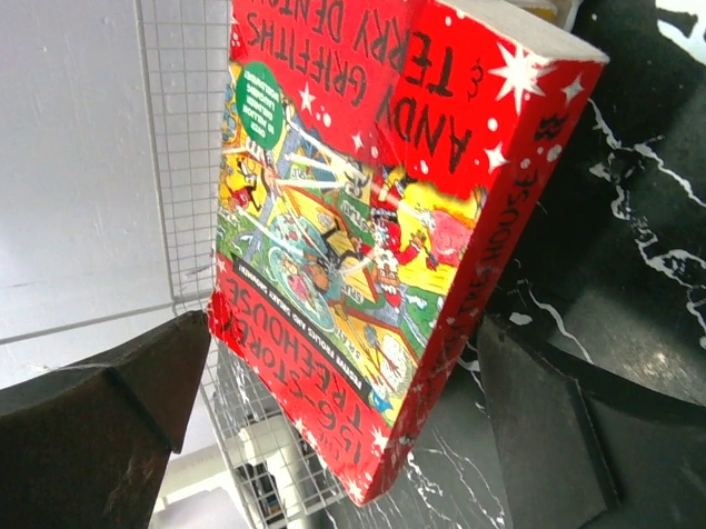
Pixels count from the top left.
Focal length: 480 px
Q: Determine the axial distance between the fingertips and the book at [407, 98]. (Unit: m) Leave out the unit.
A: 0.023
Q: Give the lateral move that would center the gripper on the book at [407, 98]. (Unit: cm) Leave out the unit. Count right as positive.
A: +1.9
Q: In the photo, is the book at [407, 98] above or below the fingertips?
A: above
